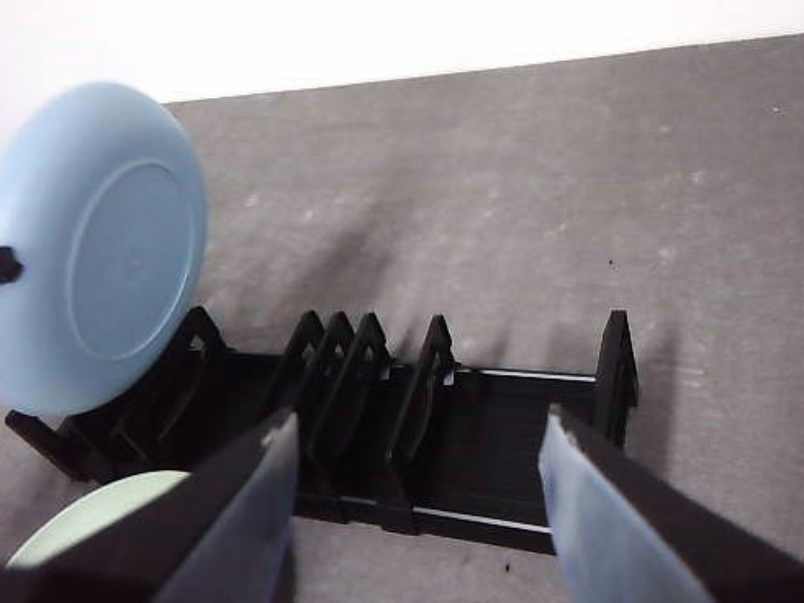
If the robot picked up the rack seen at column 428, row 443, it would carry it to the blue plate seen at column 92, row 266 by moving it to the left in the frame.
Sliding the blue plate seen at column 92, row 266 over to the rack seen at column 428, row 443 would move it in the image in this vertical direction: down.
